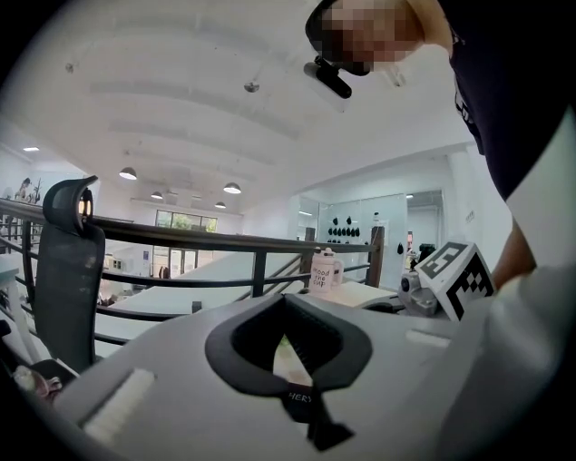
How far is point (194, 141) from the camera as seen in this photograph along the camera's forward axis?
310.6cm

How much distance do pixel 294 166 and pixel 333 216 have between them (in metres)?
2.255

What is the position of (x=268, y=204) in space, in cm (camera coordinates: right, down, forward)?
(-73.7, -95.8, 494.4)

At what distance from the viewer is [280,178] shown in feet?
13.169

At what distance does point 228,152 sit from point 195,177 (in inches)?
92.56

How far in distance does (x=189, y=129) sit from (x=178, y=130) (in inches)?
14.34

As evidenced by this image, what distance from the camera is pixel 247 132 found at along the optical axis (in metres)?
3.114

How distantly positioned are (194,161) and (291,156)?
11.617 feet

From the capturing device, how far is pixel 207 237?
541 mm

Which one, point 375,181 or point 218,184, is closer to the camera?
point 375,181

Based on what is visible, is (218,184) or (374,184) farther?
(218,184)

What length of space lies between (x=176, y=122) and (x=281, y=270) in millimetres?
4538

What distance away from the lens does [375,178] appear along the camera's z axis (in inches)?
119.19

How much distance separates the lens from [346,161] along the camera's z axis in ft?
6.937

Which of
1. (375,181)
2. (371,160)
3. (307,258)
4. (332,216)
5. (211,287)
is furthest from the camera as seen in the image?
(332,216)

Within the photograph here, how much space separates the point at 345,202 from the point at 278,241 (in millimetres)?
4195

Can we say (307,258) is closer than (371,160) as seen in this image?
No

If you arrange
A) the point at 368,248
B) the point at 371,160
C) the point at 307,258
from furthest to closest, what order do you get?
the point at 307,258 → the point at 371,160 → the point at 368,248

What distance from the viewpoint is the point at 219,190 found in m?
6.059

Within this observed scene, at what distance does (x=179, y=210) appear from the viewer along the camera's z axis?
539.7 cm

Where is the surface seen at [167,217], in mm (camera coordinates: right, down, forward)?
(-5971, -630, 5418)

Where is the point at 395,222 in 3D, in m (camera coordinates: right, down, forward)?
(2.757, -0.189, 3.001)

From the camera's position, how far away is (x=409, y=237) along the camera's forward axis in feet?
17.202
